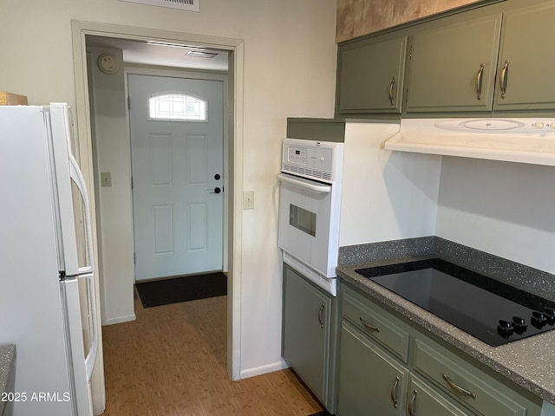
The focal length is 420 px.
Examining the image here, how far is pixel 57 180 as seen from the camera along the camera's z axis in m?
1.29

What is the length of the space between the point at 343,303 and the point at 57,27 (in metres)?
1.93

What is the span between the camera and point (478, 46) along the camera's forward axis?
1.73 m

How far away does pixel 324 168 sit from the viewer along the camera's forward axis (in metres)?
2.13

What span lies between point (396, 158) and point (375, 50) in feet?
1.96

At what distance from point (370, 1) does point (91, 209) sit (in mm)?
1863

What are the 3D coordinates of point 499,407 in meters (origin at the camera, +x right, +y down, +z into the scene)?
(0.70, 0.64, 1.34)

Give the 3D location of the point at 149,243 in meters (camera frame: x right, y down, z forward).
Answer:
(-1.29, 0.36, 4.26)

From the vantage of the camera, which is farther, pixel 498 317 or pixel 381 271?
pixel 381 271

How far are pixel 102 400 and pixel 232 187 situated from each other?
4.69 ft

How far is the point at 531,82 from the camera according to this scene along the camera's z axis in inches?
61.0

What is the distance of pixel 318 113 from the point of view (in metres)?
2.63

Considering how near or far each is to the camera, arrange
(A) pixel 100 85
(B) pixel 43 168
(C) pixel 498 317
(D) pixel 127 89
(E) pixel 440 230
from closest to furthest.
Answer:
(B) pixel 43 168
(C) pixel 498 317
(E) pixel 440 230
(A) pixel 100 85
(D) pixel 127 89

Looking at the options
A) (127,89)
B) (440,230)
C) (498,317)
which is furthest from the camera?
(127,89)

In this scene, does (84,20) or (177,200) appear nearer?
(84,20)

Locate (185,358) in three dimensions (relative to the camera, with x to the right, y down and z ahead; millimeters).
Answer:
(-655, 1067, 2996)

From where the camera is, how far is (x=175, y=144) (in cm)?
418

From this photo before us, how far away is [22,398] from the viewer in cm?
136

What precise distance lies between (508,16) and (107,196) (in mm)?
2847

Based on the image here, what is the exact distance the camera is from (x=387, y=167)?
220 cm

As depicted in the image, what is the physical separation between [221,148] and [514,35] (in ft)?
10.3

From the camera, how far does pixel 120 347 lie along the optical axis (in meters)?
3.11

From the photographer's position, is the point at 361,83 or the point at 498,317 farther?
the point at 361,83
